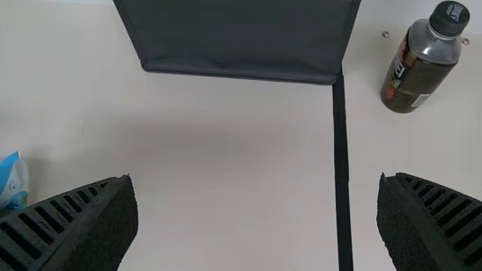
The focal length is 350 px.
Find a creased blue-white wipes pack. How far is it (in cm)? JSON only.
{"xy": [11, 173], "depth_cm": 41.1}
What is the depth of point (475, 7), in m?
0.571
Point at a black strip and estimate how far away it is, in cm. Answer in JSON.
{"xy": [340, 135], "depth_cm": 50.5}
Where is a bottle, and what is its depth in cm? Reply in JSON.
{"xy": [430, 49], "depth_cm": 42.4}
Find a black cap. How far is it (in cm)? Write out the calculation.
Position in the image: (450, 16)
Edges: (435, 8), (464, 28)
Size in pixels = √((464 - 435)² + (28 - 8)²) = 35 px
True size ≈ 4.0 cm
Depth = focal length × true size / size in pixels = 350 × 4.0 / 35 = 40.0 cm
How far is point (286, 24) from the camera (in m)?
0.449
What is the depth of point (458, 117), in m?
0.533
